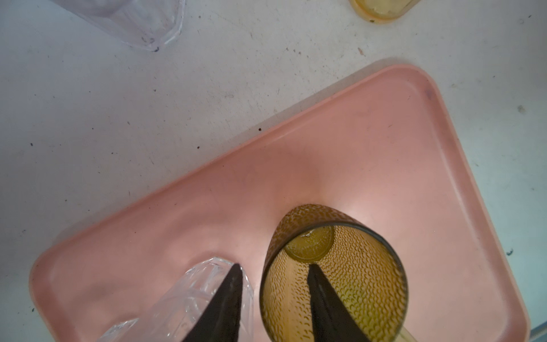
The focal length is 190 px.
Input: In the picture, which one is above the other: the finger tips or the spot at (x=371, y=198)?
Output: the spot at (x=371, y=198)
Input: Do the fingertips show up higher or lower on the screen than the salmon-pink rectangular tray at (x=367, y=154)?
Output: lower
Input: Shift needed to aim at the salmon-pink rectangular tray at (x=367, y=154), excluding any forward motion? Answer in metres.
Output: right by 0.083 metres; up by 0.022 metres
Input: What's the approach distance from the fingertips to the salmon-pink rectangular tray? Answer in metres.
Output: approximately 0.093 metres
